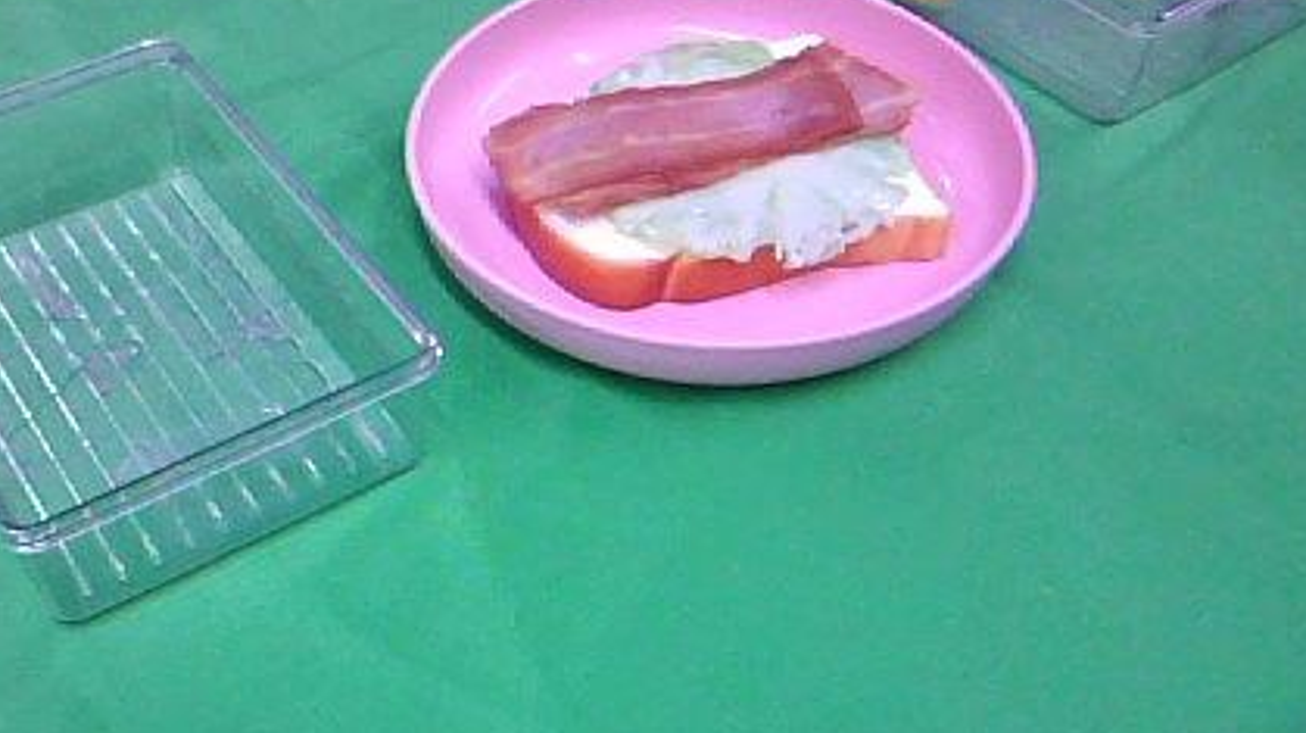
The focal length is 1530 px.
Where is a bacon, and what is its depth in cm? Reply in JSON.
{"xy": [587, 154], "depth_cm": 51.8}
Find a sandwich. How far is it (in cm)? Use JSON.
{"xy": [727, 163], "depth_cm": 51.8}
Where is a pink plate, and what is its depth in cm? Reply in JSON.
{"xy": [547, 45], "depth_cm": 58.4}
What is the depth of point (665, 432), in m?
0.481
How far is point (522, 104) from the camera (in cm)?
57.3
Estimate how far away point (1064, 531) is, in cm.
45.1
